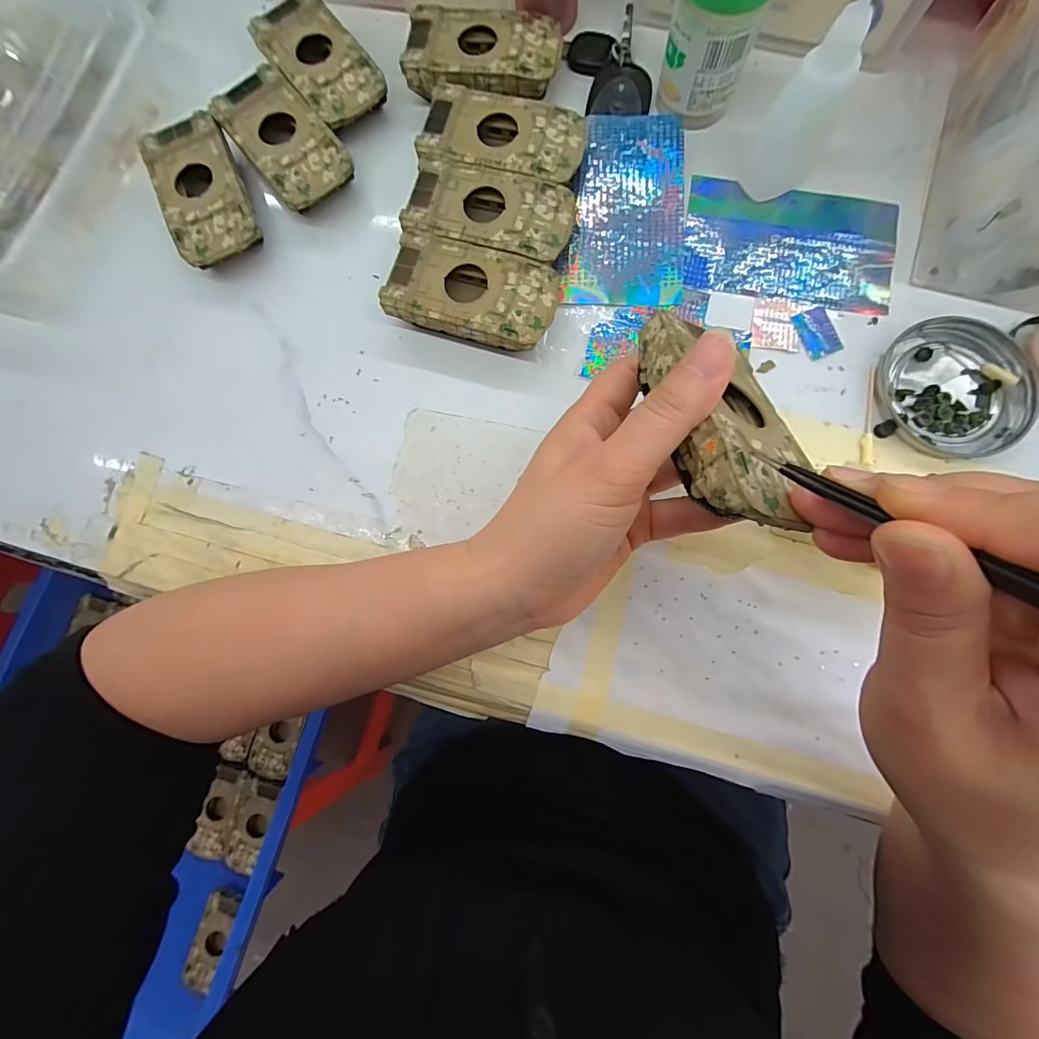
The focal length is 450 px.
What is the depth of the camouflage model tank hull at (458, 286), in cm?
26.5
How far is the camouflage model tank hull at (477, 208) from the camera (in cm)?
27.1
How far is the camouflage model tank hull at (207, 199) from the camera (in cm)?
28.7
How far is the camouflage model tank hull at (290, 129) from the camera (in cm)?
29.0
